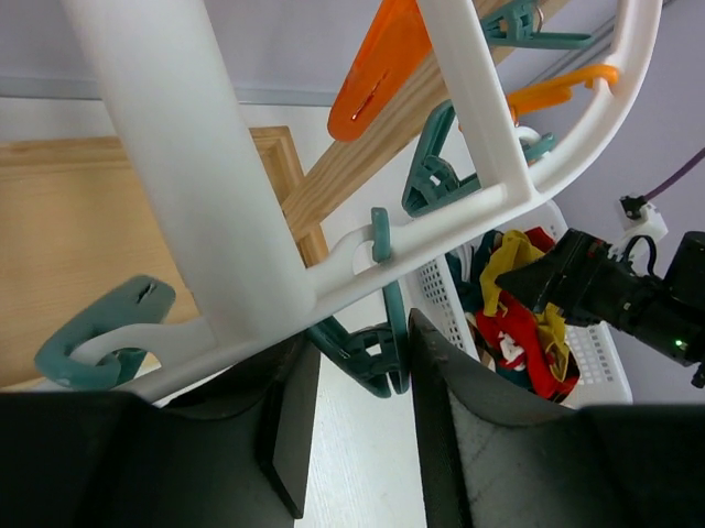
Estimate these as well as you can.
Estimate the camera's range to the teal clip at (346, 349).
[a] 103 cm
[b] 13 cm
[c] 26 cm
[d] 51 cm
[b]
